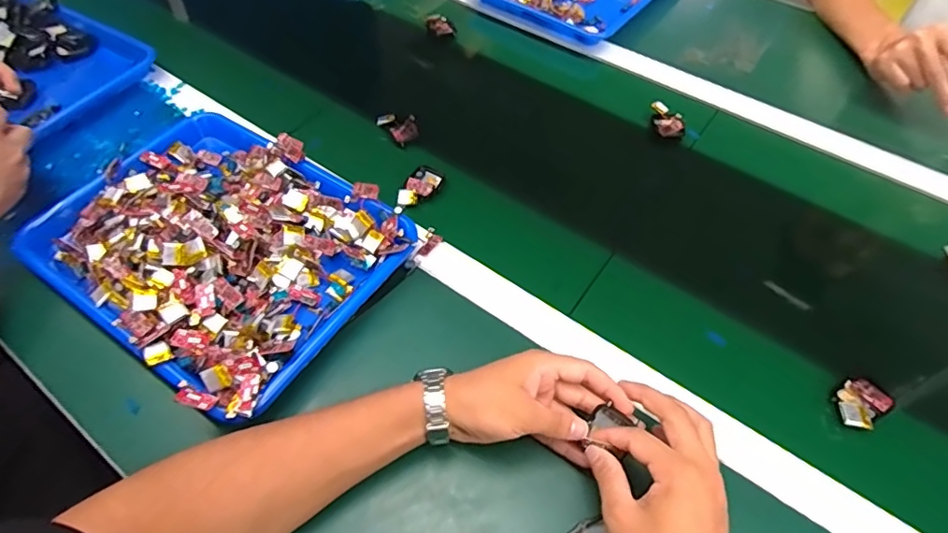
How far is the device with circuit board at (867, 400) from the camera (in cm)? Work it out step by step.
Edge pixels: (842, 381), (883, 416)
Real size ≈ 4.7 cm
Apparent size = √((883 − 842)² + (416 − 381)²) = 54 px
Focal length ≈ 540 px
Depth = focal length × real size / apparent size = 540 × 4.7 / 54 = 47.0 cm
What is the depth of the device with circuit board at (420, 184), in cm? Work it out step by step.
Edge pixels: (398, 206), (435, 170)
Real size ≈ 5.8 cm
Apparent size = √((435 − 398)² + (206 − 170)²) = 52 px
Depth = focal length × real size / apparent size = 540 × 5.8 / 52 = 60.2 cm
